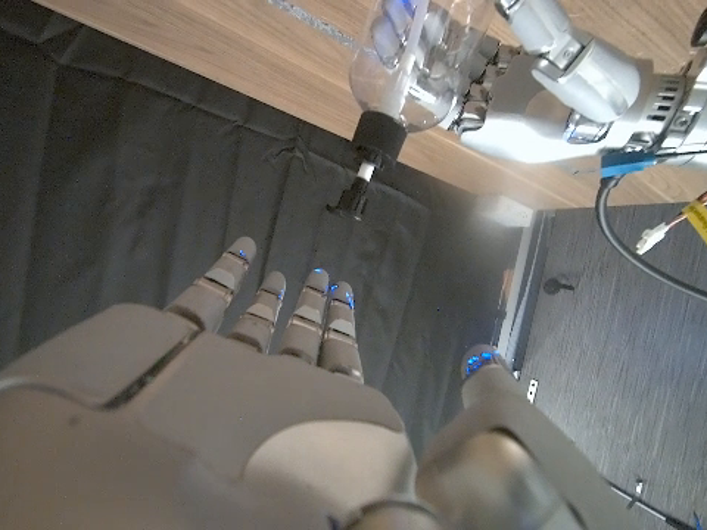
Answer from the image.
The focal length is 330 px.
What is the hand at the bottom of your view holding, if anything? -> It isn't holding anything.
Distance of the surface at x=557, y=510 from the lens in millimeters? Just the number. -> 65
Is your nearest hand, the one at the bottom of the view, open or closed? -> It is open, with the fingers extended and the thumb spread apart.
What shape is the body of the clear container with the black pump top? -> Rounded, roughly cylindrical
